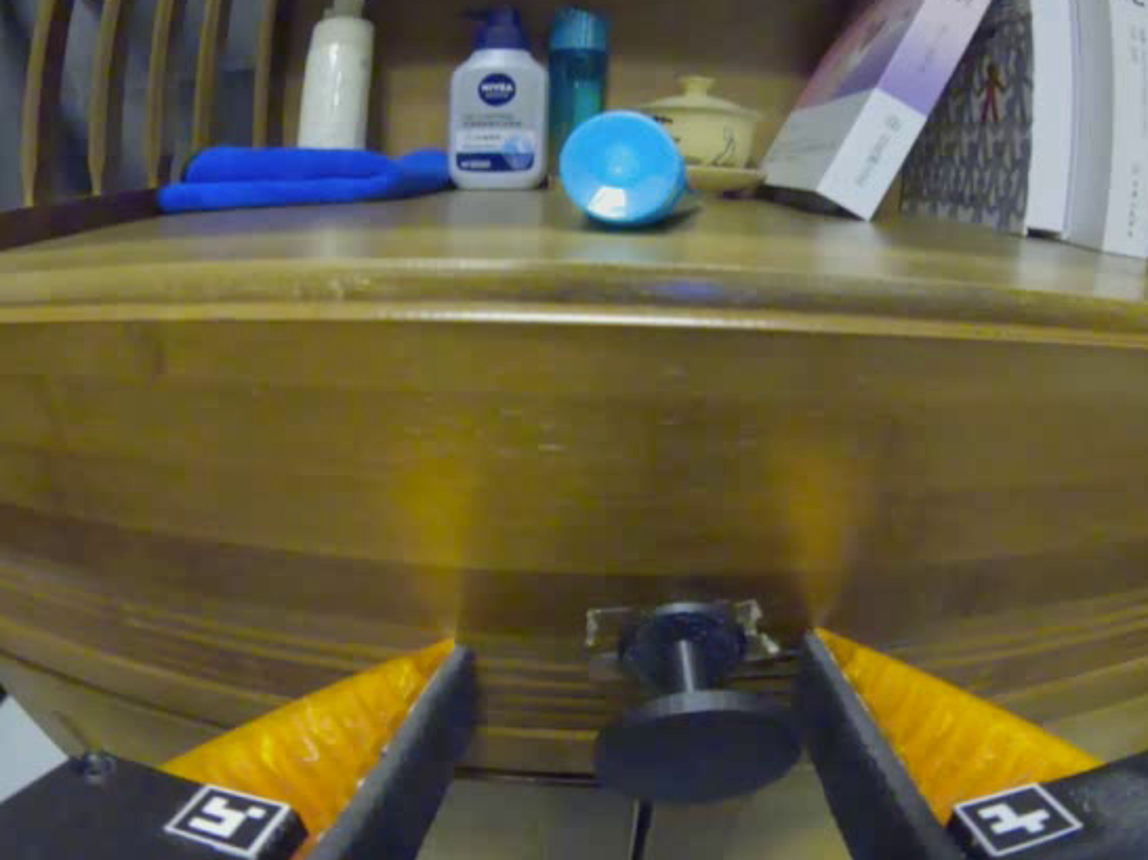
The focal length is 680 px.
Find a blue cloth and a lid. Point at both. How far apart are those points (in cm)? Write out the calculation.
Blue cloth: at (244, 177), depth ~ 30.8 cm
Lid: at (617, 160), depth ~ 18.1 cm
Offset in the image plane ~ 21.8 cm
Depth offset = 30.8 - 18.1 = 12.7 cm
Total distance = sqrt(offset in the image plane**2 + depth offset**2) = sqrt(21.8**2 + 12.7**2) = 25.2 cm
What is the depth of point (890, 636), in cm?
14.6
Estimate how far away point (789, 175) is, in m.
0.339
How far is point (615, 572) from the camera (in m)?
0.134
